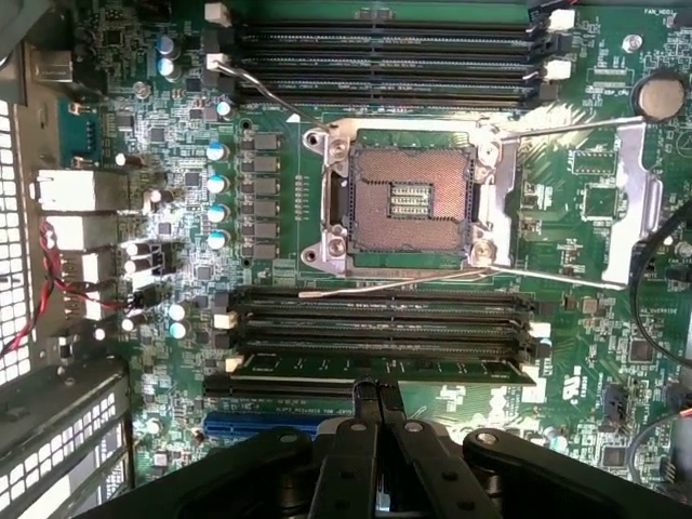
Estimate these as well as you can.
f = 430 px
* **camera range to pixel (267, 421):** 22 centimetres
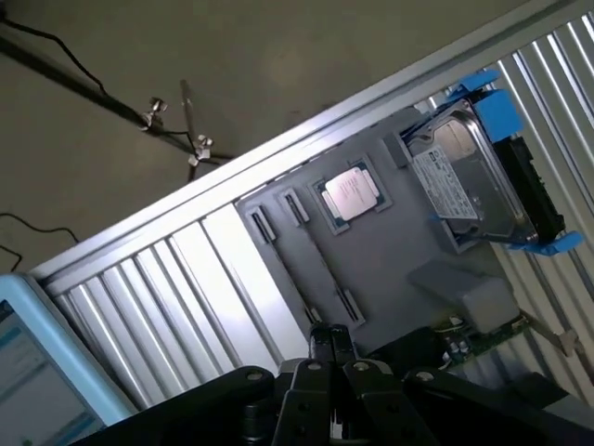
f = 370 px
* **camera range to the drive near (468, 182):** 25 centimetres
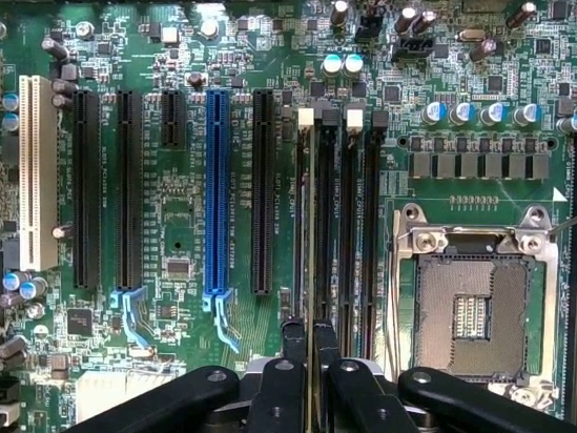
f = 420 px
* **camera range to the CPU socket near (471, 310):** 19 centimetres
